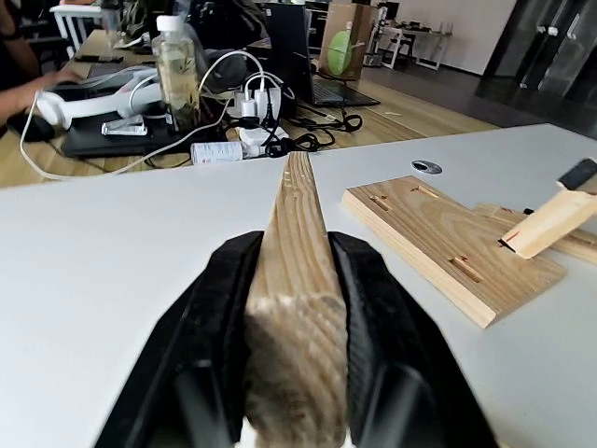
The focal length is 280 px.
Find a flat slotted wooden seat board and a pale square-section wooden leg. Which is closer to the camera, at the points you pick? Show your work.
Flat slotted wooden seat board: pixel (448, 238), depth ≈ 34.8 cm
Pale square-section wooden leg: pixel (297, 215), depth ≈ 10.6 cm
Compare the depths: 10.6 < 34.8
Closer to the camera: pale square-section wooden leg
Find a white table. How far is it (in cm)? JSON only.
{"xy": [113, 234], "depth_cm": 35.0}
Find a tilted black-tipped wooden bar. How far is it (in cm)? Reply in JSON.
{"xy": [550, 217], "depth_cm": 29.5}
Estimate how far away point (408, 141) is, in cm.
67.7
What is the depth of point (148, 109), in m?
0.582
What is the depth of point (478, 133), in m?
0.768
